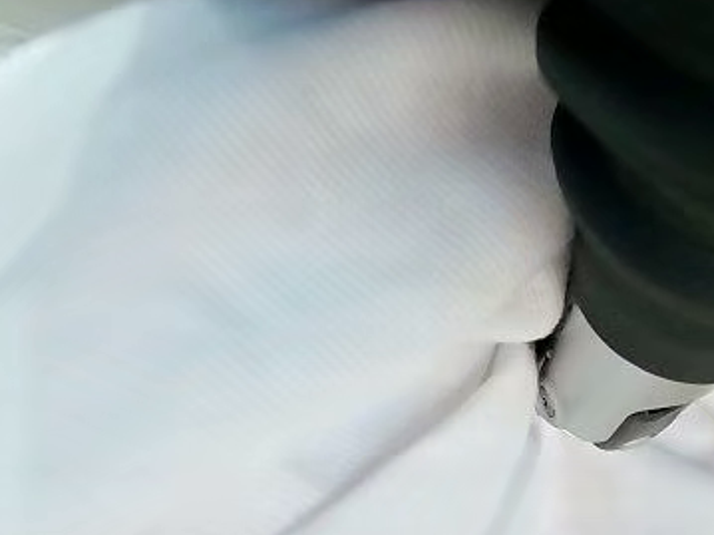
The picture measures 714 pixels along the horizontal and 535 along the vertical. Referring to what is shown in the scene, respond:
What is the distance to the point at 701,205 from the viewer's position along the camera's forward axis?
8.1cm

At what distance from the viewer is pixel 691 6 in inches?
2.55

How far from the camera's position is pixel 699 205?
3.19 inches

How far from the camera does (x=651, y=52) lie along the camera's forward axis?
7.6 centimetres
